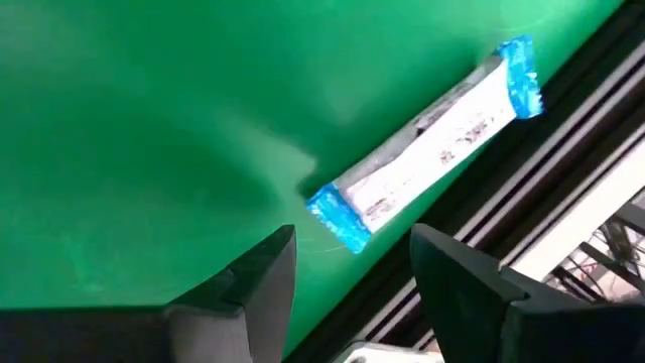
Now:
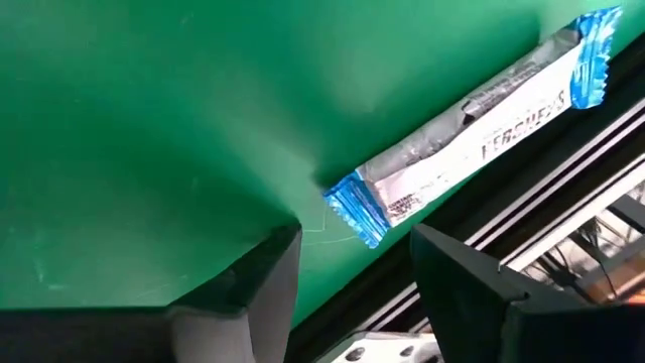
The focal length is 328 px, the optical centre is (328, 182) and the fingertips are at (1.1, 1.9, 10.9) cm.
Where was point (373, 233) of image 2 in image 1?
[355, 238]
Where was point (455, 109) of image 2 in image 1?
[409, 124]
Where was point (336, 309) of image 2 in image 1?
[335, 320]
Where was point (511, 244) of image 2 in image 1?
[509, 245]
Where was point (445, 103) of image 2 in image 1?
[404, 119]
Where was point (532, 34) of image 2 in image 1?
[467, 61]
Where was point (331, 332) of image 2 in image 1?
[332, 343]
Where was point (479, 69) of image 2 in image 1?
[428, 89]
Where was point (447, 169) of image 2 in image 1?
[411, 176]
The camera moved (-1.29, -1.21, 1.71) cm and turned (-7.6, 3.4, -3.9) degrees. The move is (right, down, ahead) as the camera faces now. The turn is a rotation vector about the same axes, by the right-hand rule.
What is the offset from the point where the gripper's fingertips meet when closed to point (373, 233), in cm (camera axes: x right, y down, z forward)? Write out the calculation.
In image 1: (355, 238)
Lens distortion: small
With the camera's turn undone = (355, 238) rotated by (7.6, -3.4, 3.9) degrees = (333, 195)
Shift in x = 333 - 373 = -40 px
Pixels from centre = 333 - 328 = 5 px
Depth = (focal length × move right - pixels from centre × move ahead) / shift = (328 × (-1.29) - 5 × 1.71) / (-40) = (-423.12 - 8.55) / (-40) = -431.67 / (-40) = 10.8 cm
Right of the camera = (x - centre x) × depth / focal length = (373 - 328) × 10.8 / 328 = 1.5 cm
Down from the camera = (y - centre y) × depth / focal length = (233 - 182) × 10.8 / 328 = 1.7 cm
From the fingertips = (right, down, depth) - fingertips = (1.5, 1.7, 10.8) - (1.1, 1.9, 10.9) = (0.4, -0.2, -0.1) cm
Between the fingers? yes
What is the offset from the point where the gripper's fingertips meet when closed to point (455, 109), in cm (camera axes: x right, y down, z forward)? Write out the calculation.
In image 1: (409, 124)
Lens distortion: small
With the camera's turn undone = (409, 124) rotated by (7.6, -3.4, 3.9) degrees = (396, 84)
Shift in x = 396 - 455 = -59 px
Pixels from centre = 396 - 328 = 68 px
Depth = (focal length × move right - pixels from centre × move ahead) / shift = (328 × (-1.29) - 68 × 1.71) / (-59) = (-423.12 - 116.28) / (-59) = -539.4 / (-59) = 9.1 cm
Right of the camera = (x - centre x) × depth / focal length = (455 - 328) × 9.1 / 328 = 3.5 cm
Down from the camera = (y - centre y) × depth / focal length = (109 - 182) × 9.1 / 328 = -2.0 cm
From the fingertips = (right, down, depth) - fingertips = (3.5, -2.0, 9.1) - (1.1, 1.9, 10.9) = (2.4, -3.9, -1.8) cm
Between the fingers? no
